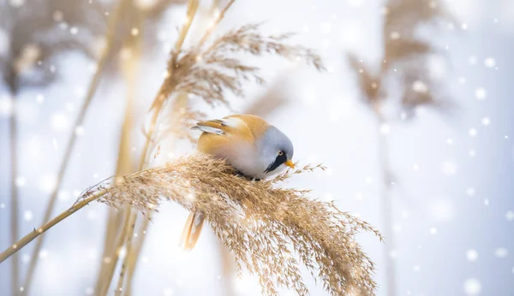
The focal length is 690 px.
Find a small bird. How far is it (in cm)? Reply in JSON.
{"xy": [241, 154], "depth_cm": 44.1}
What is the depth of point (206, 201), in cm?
38.6
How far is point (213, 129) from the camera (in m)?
0.453
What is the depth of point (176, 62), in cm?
50.4
